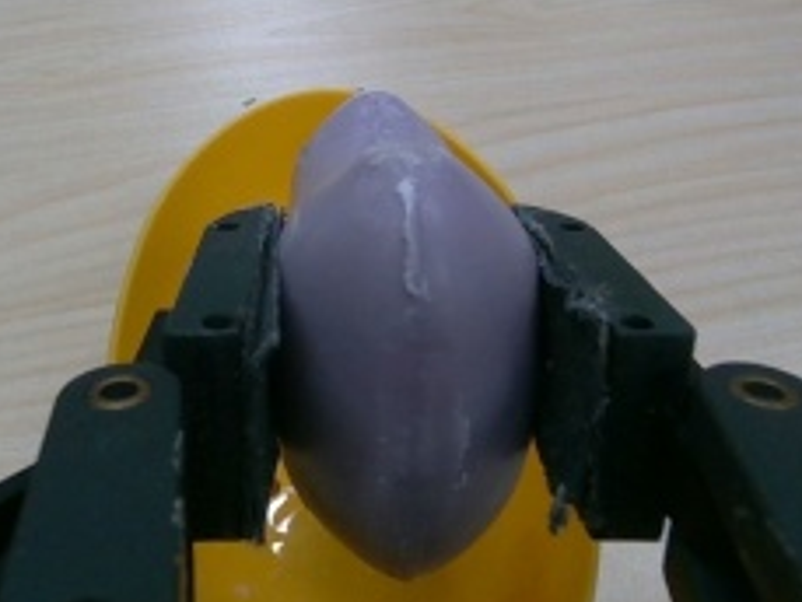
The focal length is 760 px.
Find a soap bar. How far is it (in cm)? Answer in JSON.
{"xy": [401, 376], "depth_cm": 7.5}
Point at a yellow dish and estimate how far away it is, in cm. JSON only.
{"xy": [288, 586], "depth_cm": 14.6}
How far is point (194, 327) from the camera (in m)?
0.074
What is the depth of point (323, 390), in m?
0.080
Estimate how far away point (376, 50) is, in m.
0.266
